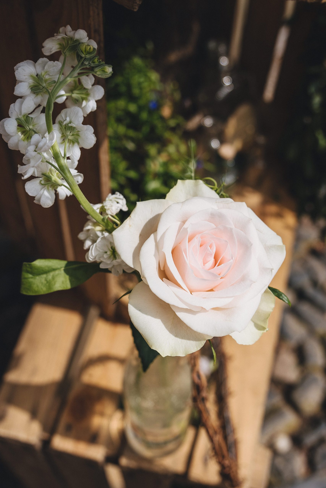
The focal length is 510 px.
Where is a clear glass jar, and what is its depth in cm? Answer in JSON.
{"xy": [157, 404], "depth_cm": 48.8}
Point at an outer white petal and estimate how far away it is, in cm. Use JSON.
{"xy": [219, 318], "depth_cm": 29.1}
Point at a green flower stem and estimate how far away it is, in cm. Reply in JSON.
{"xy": [66, 169], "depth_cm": 28.6}
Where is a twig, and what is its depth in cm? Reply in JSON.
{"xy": [223, 399], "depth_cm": 44.3}
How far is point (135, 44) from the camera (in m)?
0.701
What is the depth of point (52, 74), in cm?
29.3
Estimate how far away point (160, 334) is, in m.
0.295
